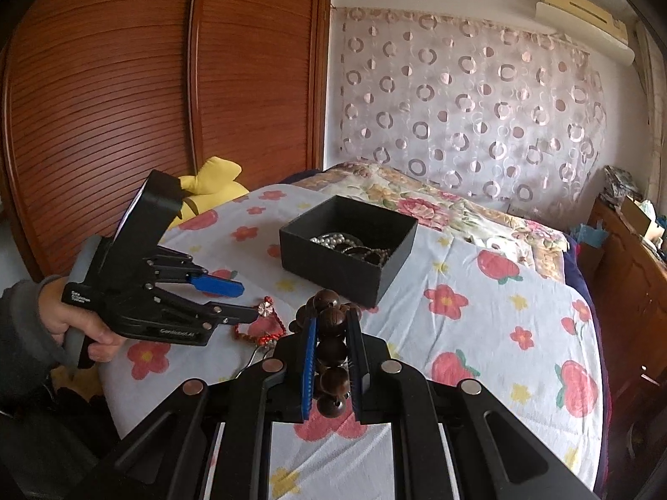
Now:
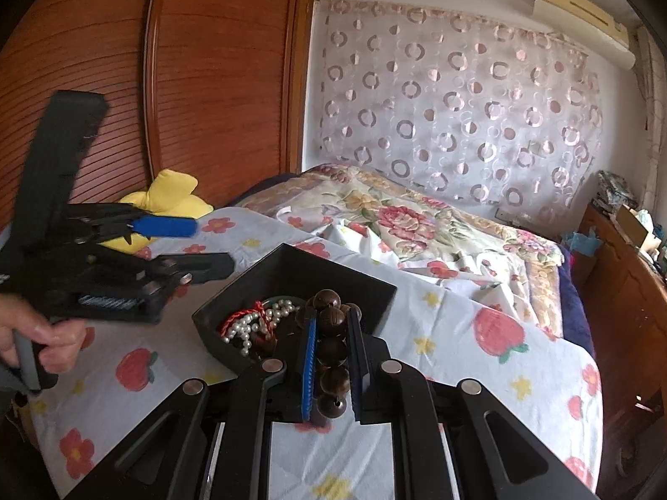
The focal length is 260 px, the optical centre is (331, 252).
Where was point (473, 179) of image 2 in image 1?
[485, 176]
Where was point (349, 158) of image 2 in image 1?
[369, 158]
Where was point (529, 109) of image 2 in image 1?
[535, 108]
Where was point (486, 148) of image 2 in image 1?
[497, 146]
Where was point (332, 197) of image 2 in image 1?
[356, 189]
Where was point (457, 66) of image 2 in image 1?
[467, 69]
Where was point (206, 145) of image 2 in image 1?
[243, 141]
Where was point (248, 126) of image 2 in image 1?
[279, 125]
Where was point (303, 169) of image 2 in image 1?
[326, 167]
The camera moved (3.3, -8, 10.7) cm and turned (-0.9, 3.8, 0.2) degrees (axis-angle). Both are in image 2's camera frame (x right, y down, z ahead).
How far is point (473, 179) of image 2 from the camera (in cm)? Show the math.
Same point in image 1: (485, 176)
Lens distortion: too large to triangulate
Depth by eye ≈ 167.6 cm
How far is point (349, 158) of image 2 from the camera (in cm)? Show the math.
Same point in image 1: (369, 158)
Lens distortion: small
Without the rotation = (369, 158) rotated by (0.9, -3.8, -0.2) degrees = (351, 154)
Parallax in y = 154 − 158 = -4 px, too small to triangulate
Depth by eye ≈ 210.2 cm
